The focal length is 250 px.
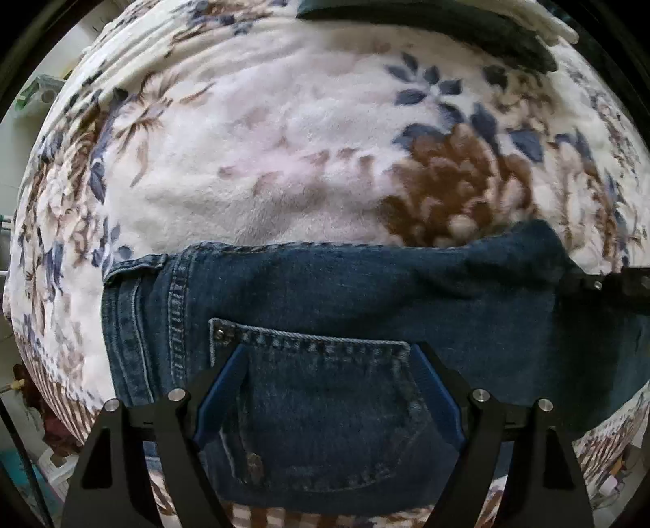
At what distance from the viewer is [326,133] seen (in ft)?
0.466

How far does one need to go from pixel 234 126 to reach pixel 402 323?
16.6 cm

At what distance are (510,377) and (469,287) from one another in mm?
66

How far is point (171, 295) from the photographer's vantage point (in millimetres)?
114

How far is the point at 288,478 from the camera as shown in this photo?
0.341ft

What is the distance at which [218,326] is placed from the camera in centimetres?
11.2

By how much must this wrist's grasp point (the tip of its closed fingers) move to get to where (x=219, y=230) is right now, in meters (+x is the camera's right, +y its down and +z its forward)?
(-0.067, -0.062, 0.011)

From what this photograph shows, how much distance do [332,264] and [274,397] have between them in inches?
2.79

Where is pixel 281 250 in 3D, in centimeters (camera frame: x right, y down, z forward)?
(-2.3, -1.2, 12.0)

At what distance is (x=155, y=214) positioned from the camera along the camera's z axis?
143 millimetres

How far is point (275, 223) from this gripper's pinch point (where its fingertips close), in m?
0.073

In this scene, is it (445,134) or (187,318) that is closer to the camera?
(187,318)

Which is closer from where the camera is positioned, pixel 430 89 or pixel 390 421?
pixel 390 421

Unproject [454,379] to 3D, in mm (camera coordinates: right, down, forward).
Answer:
(47, 39, 78)

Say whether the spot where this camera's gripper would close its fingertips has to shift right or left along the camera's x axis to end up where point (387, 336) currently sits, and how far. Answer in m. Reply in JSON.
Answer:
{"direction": "right", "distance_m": 0.029}

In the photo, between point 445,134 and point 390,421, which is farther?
point 445,134

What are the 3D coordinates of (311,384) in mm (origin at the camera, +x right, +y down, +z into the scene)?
(-8, 53, 112)

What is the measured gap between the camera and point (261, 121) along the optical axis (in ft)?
0.471

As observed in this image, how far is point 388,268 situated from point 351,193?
5.2cm

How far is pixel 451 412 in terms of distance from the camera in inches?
2.53

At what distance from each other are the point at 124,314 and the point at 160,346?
1.33 inches

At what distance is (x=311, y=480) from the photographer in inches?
4.10

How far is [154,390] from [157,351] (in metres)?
0.027

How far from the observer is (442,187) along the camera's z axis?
0.140 metres

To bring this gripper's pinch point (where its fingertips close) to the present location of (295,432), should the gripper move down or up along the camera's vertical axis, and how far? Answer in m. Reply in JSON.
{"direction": "down", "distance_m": 0.045}
